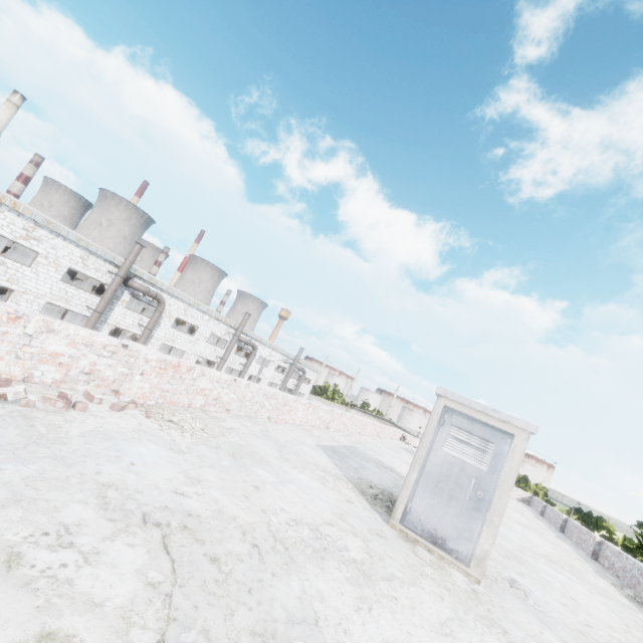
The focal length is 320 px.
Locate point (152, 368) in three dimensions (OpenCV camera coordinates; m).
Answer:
(-2.70, 0.74, 5.12)

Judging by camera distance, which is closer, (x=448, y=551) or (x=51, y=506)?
(x=51, y=506)

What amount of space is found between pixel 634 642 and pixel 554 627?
7.81 ft

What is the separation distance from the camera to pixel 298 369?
4691 cm

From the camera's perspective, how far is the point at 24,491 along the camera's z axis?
7.30 ft

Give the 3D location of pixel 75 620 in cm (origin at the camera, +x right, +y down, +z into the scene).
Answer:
(-120, 146, 158)

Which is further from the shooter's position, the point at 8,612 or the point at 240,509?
the point at 240,509

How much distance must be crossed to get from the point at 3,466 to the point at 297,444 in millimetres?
5852

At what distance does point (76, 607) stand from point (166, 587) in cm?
50

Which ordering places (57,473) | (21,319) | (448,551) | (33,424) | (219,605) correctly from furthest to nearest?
(448,551), (21,319), (33,424), (57,473), (219,605)

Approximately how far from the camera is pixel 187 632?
5.85ft

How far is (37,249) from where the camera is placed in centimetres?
1897

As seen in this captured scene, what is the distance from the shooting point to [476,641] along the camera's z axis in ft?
9.96

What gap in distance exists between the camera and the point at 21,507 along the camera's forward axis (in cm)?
208

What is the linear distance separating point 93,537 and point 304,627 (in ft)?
5.09

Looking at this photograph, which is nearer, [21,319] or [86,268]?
[21,319]

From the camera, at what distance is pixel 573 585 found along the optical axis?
6.82m

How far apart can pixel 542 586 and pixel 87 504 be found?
7358mm

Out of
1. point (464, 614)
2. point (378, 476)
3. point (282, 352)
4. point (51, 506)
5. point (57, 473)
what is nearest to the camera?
point (51, 506)

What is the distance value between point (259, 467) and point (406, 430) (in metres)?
63.6

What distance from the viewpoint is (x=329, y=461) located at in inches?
292

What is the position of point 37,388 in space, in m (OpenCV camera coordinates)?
(-3.48, 0.82, 3.95)

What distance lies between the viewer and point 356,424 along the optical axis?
1588 centimetres
